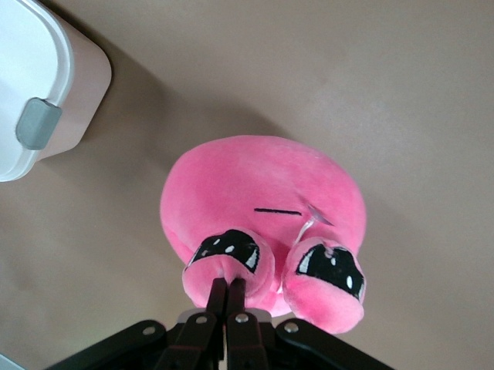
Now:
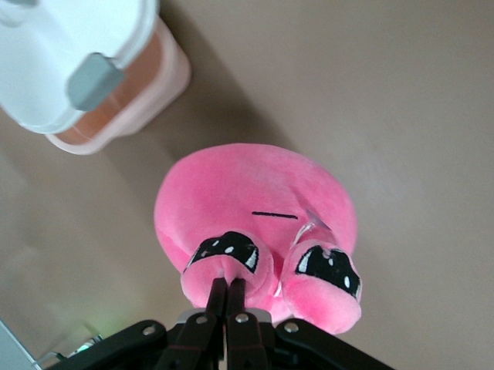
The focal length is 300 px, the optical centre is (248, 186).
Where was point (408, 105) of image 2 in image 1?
[343, 24]
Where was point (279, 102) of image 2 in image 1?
[209, 66]
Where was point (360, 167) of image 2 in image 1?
[314, 107]
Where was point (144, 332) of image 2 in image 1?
on the gripper
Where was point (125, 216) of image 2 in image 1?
[100, 233]
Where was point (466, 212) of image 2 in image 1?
[440, 120]
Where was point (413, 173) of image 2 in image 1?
[371, 96]
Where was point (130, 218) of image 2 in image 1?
[105, 233]
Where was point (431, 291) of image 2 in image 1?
[429, 216]
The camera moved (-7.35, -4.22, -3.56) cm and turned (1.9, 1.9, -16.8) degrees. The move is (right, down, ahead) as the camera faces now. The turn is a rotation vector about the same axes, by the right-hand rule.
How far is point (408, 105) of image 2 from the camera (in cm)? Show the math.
Match in image 1: (343, 24)
Lens distortion: small
With the camera's turn undone = (343, 24) rotated by (-1.9, -1.9, 16.8) degrees = (371, 70)
Shift in x = 371 − 408 = -37 px
Pixels from centre = 371 − 248 = 123 px
Depth = (focal length × move right − pixels from centre × move ahead) ÷ shift = (300 × (-7.35) − 123 × (-3.56)) ÷ (-37) = (-2205 − (-437.88)) ÷ (-37) = -1767.12 ÷ (-37) = 47.8 cm
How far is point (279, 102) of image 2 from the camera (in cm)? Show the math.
Match in image 1: (209, 66)
Lens distortion: small
With the camera's turn undone = (209, 66) rotated by (-1.9, -1.9, 16.8) degrees = (234, 69)
Shift in x = 234 − 279 = -45 px
Pixels from centre = 234 − 248 = -14 px
Depth = (focal length × move right − pixels from centre × move ahead) ÷ shift = (300 × (-7.35) − (-14) × (-3.56)) ÷ (-45) = (-2205 − 49.84) ÷ (-45) = -2254.84 ÷ (-45) = 50.1 cm
